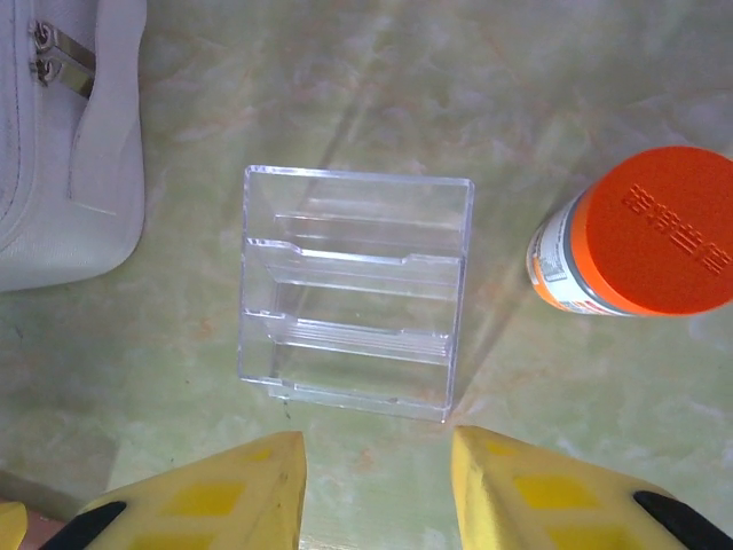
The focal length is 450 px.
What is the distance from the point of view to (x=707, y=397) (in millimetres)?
223

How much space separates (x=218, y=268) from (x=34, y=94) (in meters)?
0.121

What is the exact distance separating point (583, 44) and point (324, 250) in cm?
18.4

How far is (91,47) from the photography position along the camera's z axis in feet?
0.764

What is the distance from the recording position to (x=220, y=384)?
266 mm

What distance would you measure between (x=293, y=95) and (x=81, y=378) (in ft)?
0.730

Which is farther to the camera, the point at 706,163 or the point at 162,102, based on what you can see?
the point at 162,102

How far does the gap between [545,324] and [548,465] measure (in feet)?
0.586

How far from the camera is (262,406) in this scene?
0.855 ft

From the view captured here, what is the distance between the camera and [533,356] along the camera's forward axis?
0.238 metres

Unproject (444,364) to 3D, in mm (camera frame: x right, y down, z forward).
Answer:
(41, 49, 245)

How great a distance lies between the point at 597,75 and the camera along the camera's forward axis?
0.792ft

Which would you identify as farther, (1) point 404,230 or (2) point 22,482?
(2) point 22,482

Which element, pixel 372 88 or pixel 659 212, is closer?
pixel 659 212

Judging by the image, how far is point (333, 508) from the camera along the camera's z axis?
0.820ft

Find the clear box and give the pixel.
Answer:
(356, 292)

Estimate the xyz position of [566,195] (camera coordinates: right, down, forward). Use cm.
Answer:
(10.6, -4.3, 24.0)

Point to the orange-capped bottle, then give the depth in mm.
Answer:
(636, 235), 133 mm

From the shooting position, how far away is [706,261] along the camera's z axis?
0.425 feet
